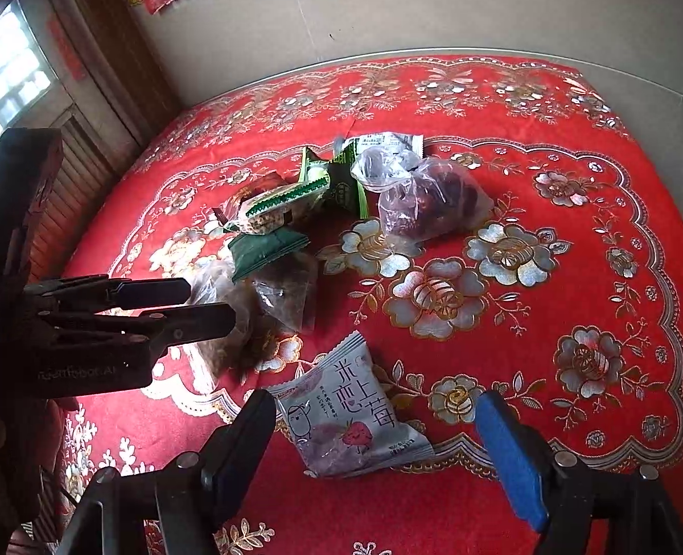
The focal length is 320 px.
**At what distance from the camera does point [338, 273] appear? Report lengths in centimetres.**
Estimated at 22 centimetres.

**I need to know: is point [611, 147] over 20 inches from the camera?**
Nope

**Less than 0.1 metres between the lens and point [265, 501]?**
Nope

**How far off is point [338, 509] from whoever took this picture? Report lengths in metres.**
I'd estimate 0.14 metres.

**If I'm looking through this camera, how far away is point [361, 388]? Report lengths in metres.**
0.15 metres.

